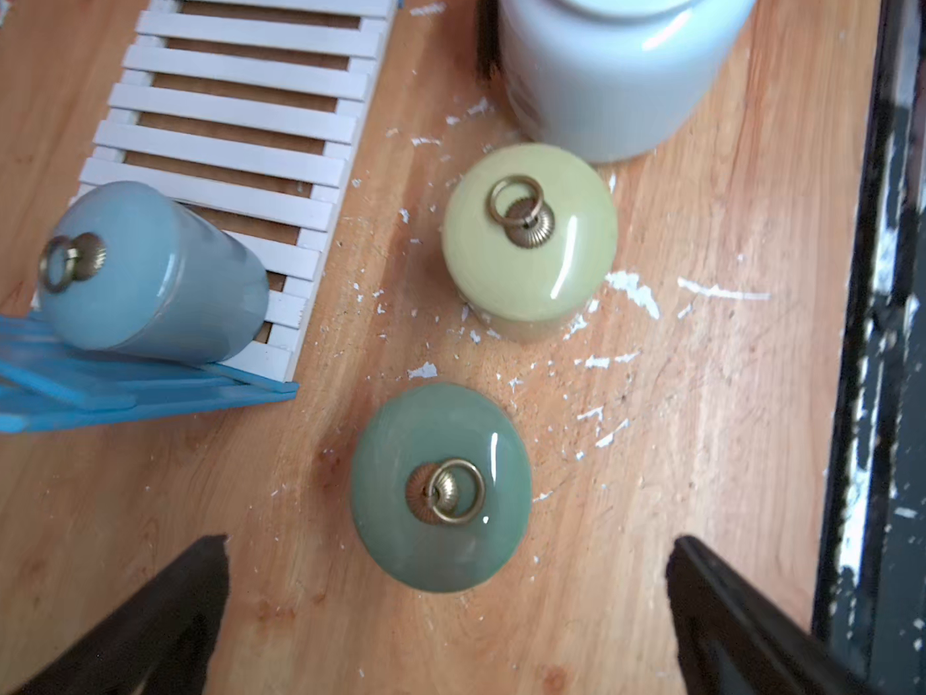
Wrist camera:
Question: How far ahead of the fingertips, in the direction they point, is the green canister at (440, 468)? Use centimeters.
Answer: 7.0

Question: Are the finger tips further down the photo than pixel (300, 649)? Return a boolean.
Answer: False

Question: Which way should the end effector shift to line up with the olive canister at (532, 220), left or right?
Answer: right

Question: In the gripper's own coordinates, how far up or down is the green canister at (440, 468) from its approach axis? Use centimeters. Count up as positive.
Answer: -4.8

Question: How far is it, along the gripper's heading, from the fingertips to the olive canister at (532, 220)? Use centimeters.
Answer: 12.3

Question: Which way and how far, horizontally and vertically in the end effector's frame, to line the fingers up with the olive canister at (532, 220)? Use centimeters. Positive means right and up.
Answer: 4.0, 3.2

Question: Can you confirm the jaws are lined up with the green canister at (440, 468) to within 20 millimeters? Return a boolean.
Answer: False

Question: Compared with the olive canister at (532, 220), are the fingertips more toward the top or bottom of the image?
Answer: Bottom

